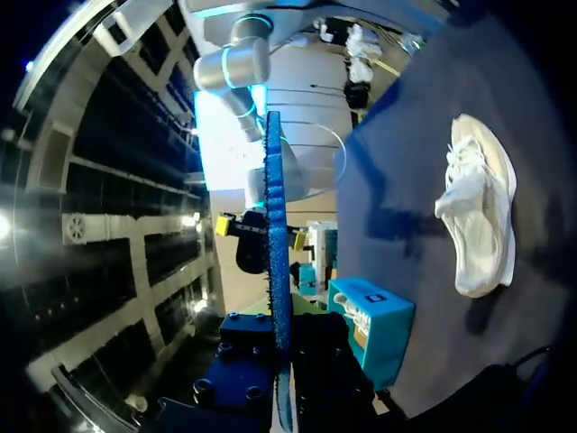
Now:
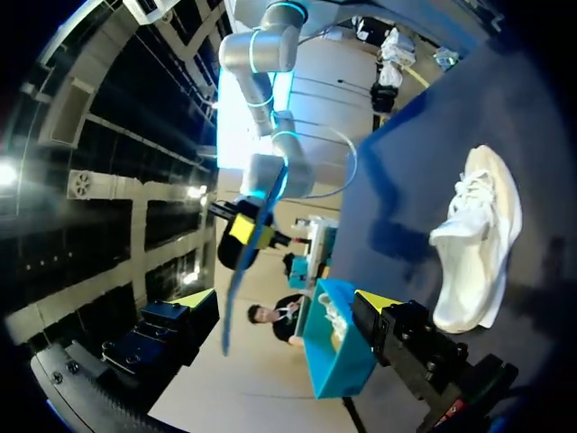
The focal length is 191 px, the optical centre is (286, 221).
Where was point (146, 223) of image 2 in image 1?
[146, 258]
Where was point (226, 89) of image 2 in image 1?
[204, 111]
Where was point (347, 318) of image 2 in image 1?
[368, 312]
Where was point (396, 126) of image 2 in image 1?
[377, 114]
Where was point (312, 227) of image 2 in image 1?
[311, 233]
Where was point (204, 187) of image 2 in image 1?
[197, 214]
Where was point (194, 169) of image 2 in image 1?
[184, 197]
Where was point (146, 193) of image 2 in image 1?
[141, 228]
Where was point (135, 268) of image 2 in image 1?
[143, 304]
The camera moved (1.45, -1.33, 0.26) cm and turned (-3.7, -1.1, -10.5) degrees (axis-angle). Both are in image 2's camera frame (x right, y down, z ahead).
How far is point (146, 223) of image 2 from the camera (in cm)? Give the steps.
Same point in image 1: (146, 258)
Lens distortion: too large to triangulate
Estimated depth ≈ 355.9 cm
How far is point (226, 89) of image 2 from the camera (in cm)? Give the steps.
Same point in image 1: (204, 111)
Lens distortion: too large to triangulate
Estimated depth ≈ 132.2 cm
